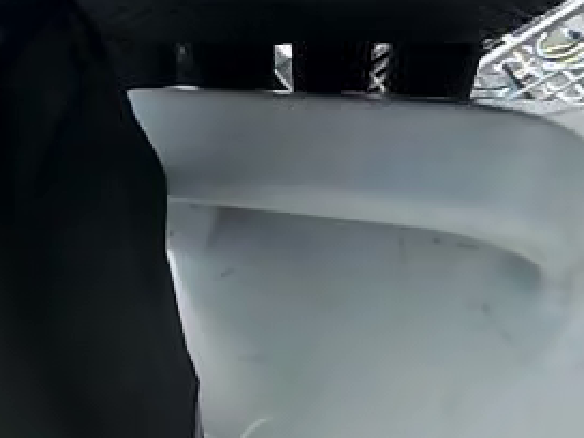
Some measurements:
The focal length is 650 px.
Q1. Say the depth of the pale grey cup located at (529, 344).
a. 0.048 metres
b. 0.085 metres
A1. b

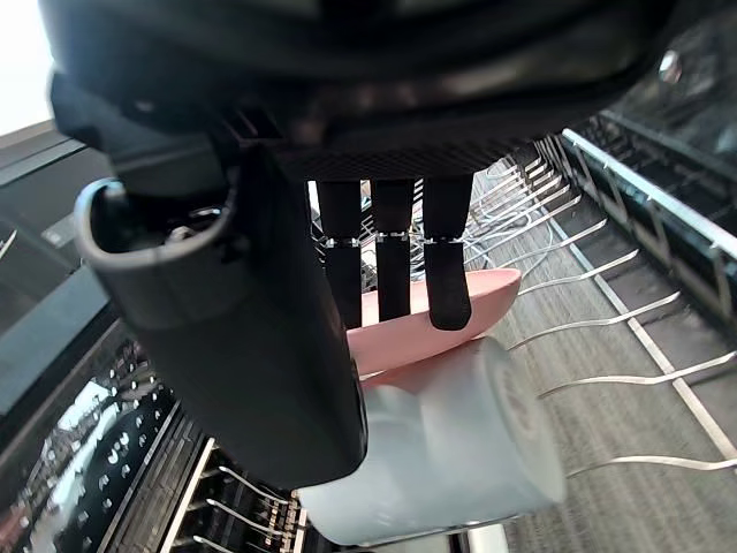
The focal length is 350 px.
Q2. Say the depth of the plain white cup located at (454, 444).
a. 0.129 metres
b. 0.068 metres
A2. a

